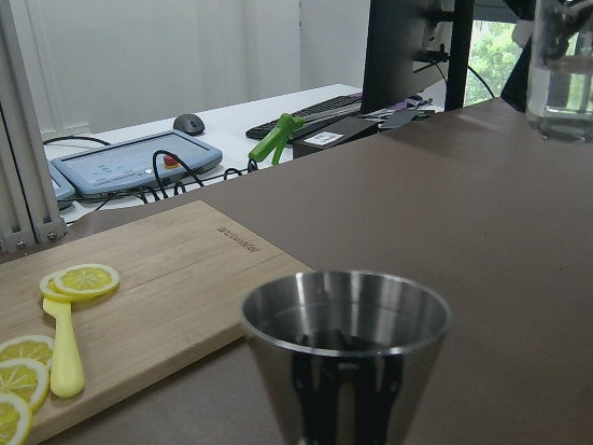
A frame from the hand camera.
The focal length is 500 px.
farther from camera: the point at column 223, row 77 or the point at column 398, row 43? The point at column 223, row 77.
Looking at this photo, is the point at column 448, row 79 or the point at column 19, row 162 farther from where the picture was taken? The point at column 448, row 79.
Depth reading at the point at column 72, row 441? Approx. 14 inches.
Distance of the point at column 43, row 38 from the lens? Approx. 89 inches.
Can you tell how far the point at column 579, row 325 is from the camera? Approx. 18 inches.
Please determine how far apart the point at column 19, row 162 and the point at column 398, row 43 are. Approx. 28 inches.
What's the spatial distance between the point at column 448, row 79 and the point at column 43, row 38? Approx. 77 inches.
